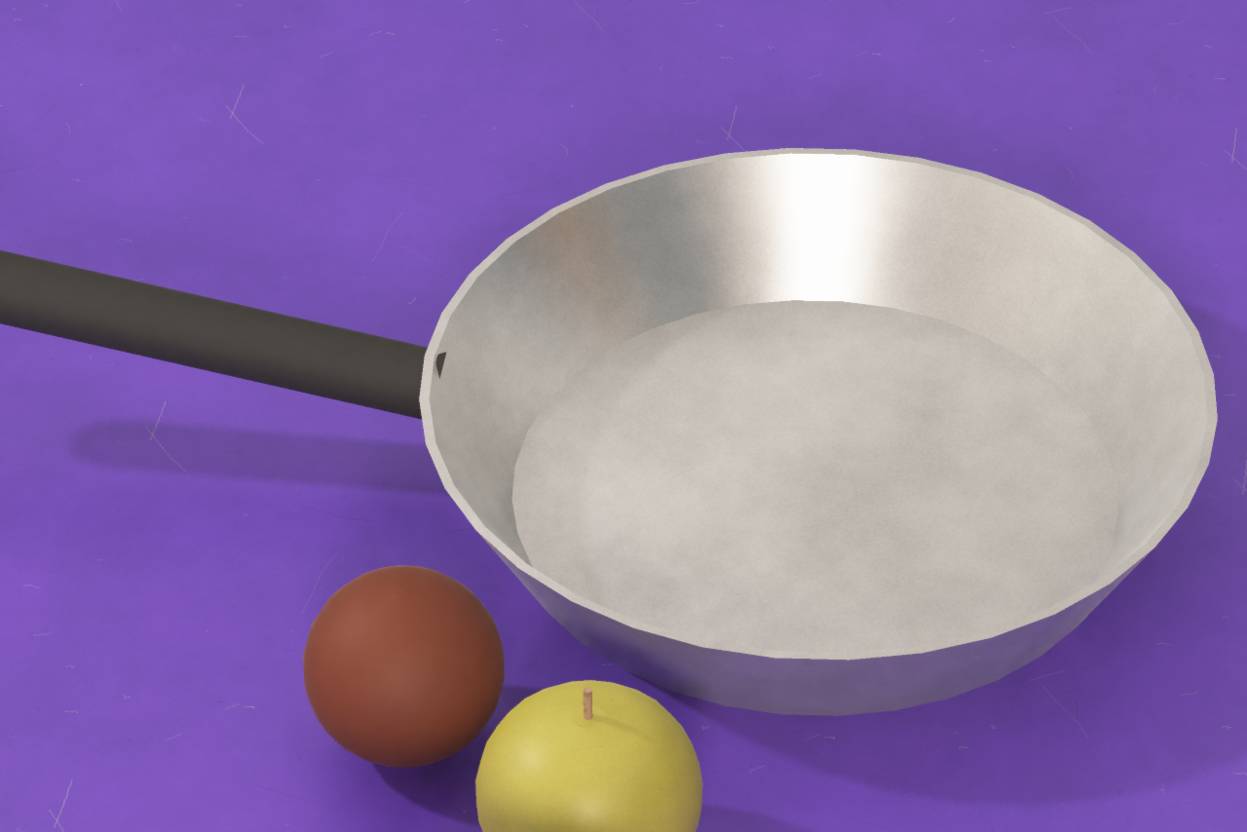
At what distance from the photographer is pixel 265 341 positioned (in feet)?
4.532

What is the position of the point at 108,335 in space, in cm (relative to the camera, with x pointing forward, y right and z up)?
(138.3, -15.6, 2.4)

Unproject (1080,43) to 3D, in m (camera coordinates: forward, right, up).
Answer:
(1.585, 0.159, 0.130)

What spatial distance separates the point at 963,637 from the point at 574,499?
0.160m

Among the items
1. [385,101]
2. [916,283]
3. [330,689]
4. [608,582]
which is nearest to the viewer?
[330,689]

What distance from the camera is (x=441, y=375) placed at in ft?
4.543

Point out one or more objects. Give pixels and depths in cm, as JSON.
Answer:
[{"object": "pan", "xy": [768, 416], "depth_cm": 142.6}]

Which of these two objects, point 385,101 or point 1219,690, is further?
point 385,101

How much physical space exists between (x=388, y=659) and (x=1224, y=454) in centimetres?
29.5

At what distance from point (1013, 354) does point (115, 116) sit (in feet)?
1.072

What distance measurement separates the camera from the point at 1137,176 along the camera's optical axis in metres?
1.526

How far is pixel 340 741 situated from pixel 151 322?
0.161 meters

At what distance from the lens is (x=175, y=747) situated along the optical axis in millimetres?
1320

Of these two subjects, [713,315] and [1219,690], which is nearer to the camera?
[1219,690]

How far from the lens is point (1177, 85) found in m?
1.566

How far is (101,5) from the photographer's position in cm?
160.6

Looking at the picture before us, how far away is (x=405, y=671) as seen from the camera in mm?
1275

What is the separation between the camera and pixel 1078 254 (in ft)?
4.704
